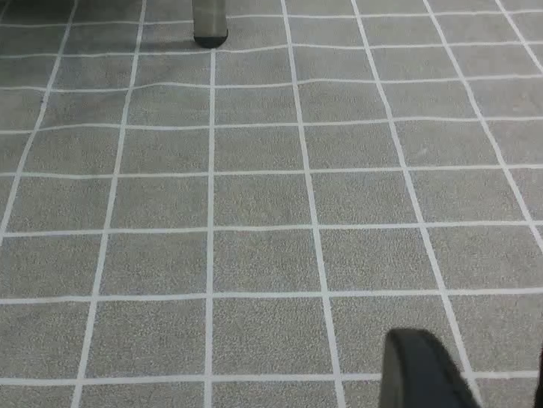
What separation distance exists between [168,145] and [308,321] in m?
0.132

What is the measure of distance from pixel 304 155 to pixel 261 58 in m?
0.097

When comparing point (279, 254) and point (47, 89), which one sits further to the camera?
point (47, 89)

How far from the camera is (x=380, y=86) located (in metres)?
0.398

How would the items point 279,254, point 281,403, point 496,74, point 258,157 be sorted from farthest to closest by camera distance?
point 496,74, point 258,157, point 279,254, point 281,403

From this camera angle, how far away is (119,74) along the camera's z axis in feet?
1.317

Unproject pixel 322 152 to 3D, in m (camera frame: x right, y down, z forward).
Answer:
(0.026, -0.026, 0.352)

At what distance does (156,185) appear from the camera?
32.9 centimetres

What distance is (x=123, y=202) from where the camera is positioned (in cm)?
32.0

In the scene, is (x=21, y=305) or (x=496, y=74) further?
(x=496, y=74)

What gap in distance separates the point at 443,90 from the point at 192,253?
0.607 ft

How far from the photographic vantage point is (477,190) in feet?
1.093

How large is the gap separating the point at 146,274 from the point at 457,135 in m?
0.181

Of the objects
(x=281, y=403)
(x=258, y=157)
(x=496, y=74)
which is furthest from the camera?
(x=496, y=74)

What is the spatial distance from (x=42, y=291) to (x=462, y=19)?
0.323 metres

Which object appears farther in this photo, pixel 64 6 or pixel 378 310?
pixel 64 6

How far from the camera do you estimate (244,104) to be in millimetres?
383

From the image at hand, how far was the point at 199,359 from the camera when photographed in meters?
0.256

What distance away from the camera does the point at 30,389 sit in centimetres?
24.3

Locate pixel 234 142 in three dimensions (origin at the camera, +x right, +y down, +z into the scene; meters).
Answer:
(-0.019, -0.032, 0.357)

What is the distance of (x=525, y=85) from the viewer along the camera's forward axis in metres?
0.401

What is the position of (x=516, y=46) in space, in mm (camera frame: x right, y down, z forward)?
(148, -96, 432)

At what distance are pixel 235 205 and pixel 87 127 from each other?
0.102 metres
